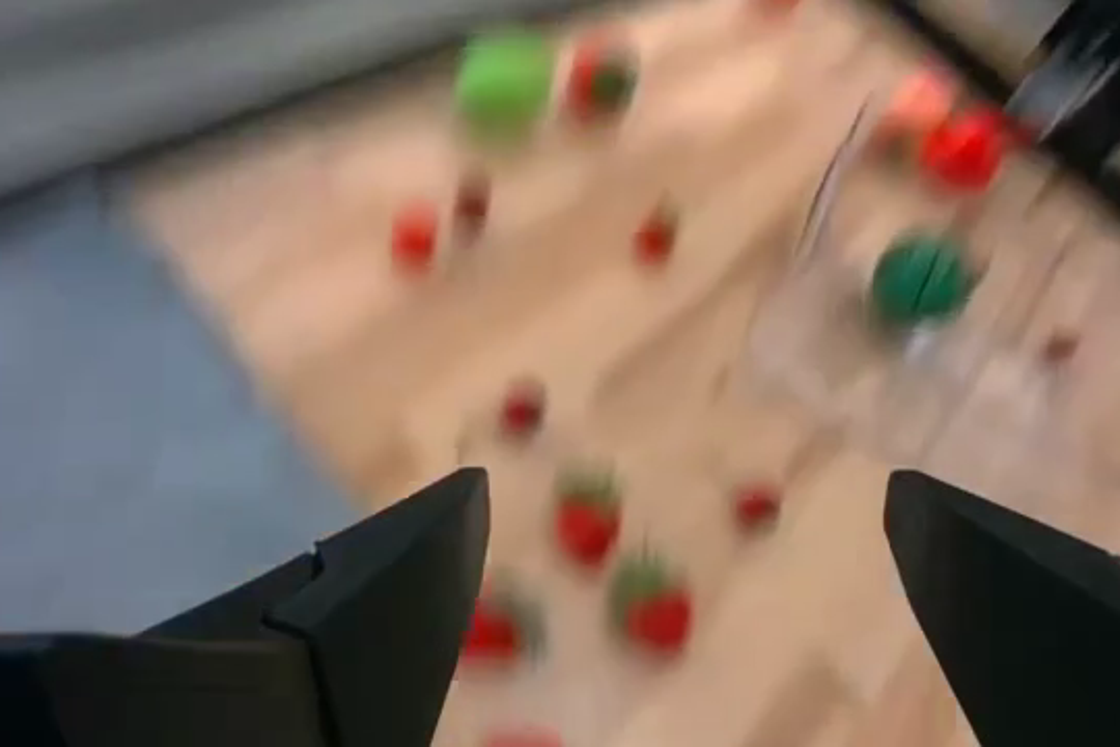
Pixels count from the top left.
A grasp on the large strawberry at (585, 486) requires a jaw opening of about 3.0 centimetres.
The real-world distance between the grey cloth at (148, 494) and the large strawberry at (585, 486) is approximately 17.6 centimetres.
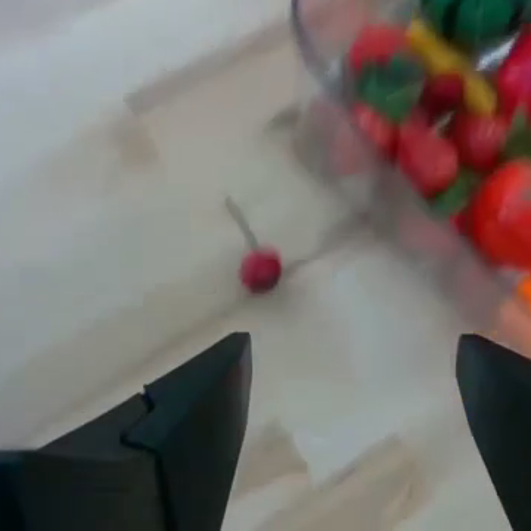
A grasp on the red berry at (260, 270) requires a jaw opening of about 2.0 centimetres.
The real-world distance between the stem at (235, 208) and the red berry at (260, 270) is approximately 3.8 centimetres.
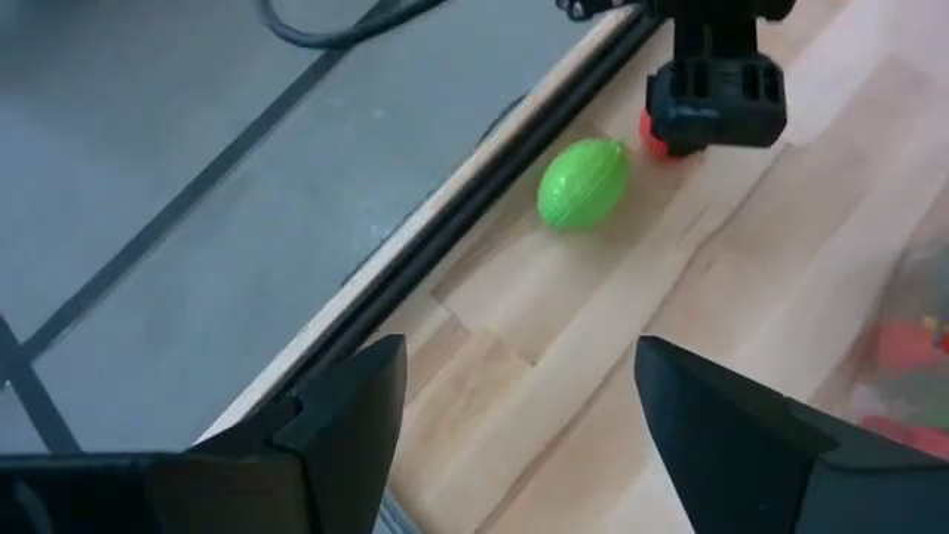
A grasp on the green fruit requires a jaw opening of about 5.4 centimetres.
